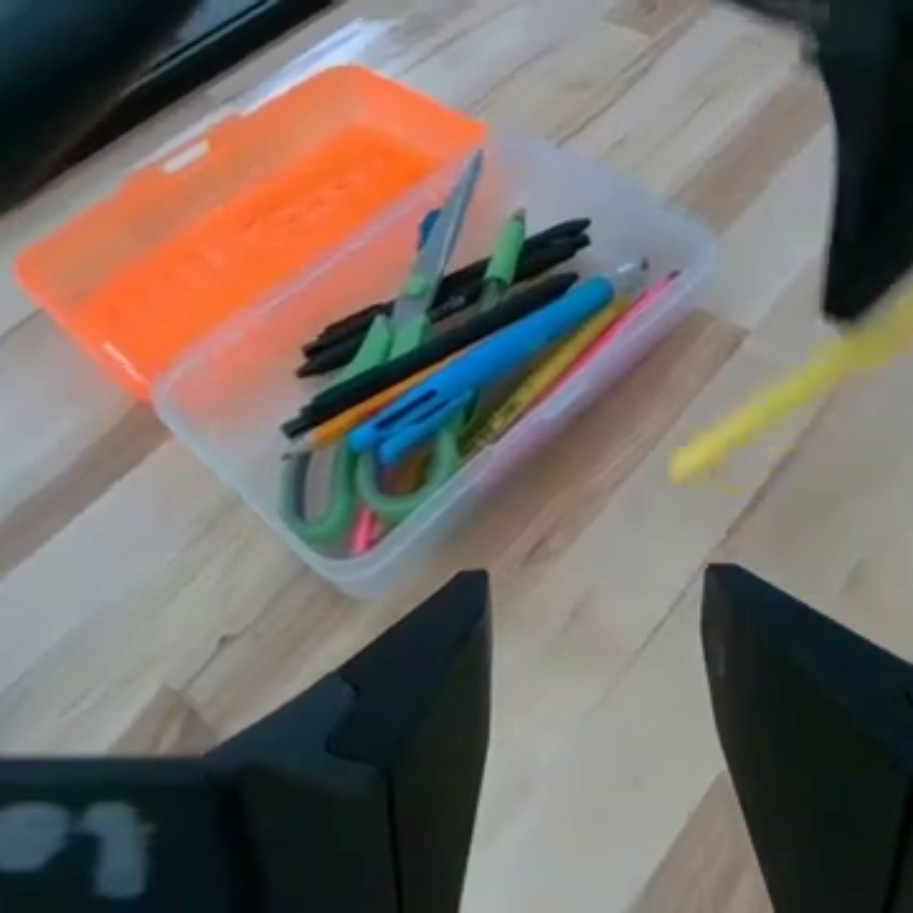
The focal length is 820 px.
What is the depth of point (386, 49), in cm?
53.1
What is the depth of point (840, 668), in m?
0.076
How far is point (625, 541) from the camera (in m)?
0.307
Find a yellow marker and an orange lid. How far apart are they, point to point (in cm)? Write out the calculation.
Yellow marker: pixel (866, 351), depth ≈ 34.6 cm
Orange lid: pixel (216, 224), depth ≈ 43.6 cm
Difference across the image ≈ 31.9 cm
Depth difference = 43.6 − 34.6 = 9.0 cm
Straight-line distance = √(difference across the image² + depth difference²) = √(31.9² + 9.0²) = 33.1 cm
